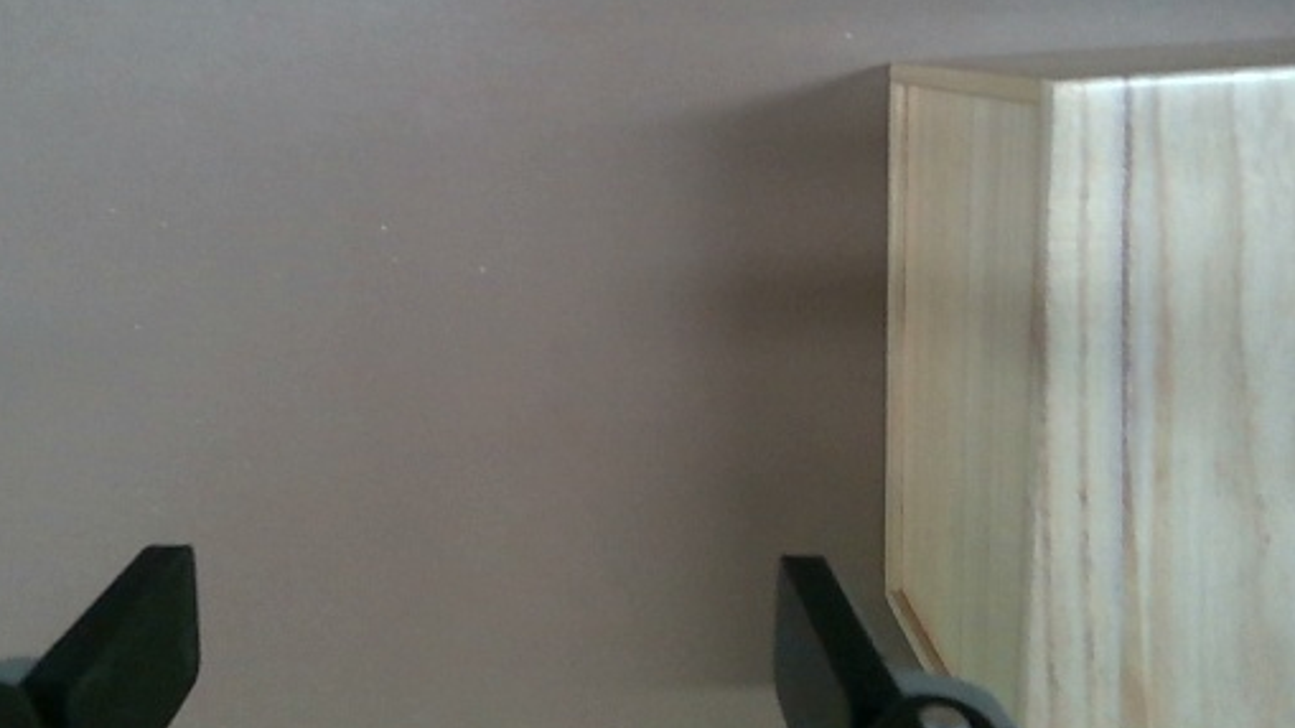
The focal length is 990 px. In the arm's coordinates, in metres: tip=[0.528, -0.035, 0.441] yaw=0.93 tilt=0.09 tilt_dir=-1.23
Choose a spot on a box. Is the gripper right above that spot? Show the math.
Box: at (1153, 411)
Going straight down, the gripper lands at: (569, 223)
Offset right in the image ≈ 0.242 m
Offset up in the image ≈ -0.049 m
Image right, in the arm's axes = (cos(yaw), sin(yaw)) = (cos(0.93), sin(0.93)) = (0.598, 0.802)
Image up, in the arm's axes = (-sin(yaw), cos(yaw)) = (-0.802, 0.598)
Move = offset right * image right + offset up * image up = 0.242 * (0.598, 0.802) + (-0.049) * (-0.802, 0.598) = (0.184, 0.165) m
New position = tip + move = (0.528, -0.035) + (0.184, 0.165) = (0.712, 0.130) m
Length of the move = sqrt(0.184^2 + 0.165^2) = 0.247 m
Lined up (within 0.02 m)? 0.247 >= 0.02, so no
